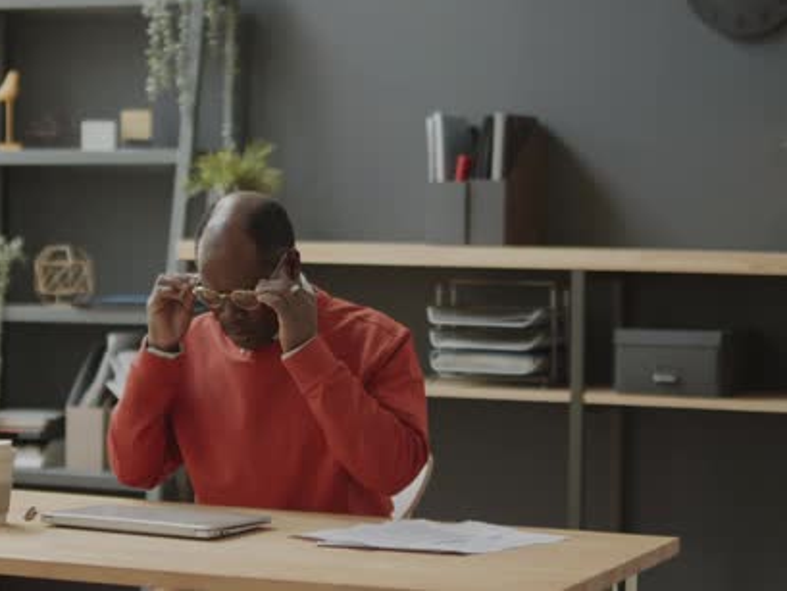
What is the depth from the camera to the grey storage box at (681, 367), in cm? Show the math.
Edge pixels: (613, 358), (736, 360)
True size across the line of sight ≈ 30.0 cm
Size in pixels = √((736 − 613)² + (360 − 358)²) = 123 px
Focal length ≈ 1740 px
Depth = focal length × true size / size in pixels = 1740 × 30.0 / 123 = 424.4 cm
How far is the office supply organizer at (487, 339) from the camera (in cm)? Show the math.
Edge pixels: (427, 331), (567, 331)
True size across the line of sight ≈ 35.9 cm
Size in pixels = 567 − 427 = 140 px
Depth = focal length × true size / size in pixels = 1740 × 35.9 / 140 = 446.2 cm
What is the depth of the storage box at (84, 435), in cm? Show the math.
Edge pixels: (86, 406), (86, 472)
True size across the line of sight ≈ 18.7 cm
Size in pixels = 472 − 406 = 66 px
Depth = focal length × true size / size in pixels = 1740 × 18.7 / 66 = 493.0 cm
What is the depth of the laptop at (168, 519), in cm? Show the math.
Edge pixels: (39, 517), (269, 524)
True size across the line of sight ≈ 37.6 cm
Size in pixels = √((269 − 39)² + (524 − 517)²) = 230 px
Depth = focal length × true size / size in pixels = 1740 × 37.6 / 230 = 284.5 cm
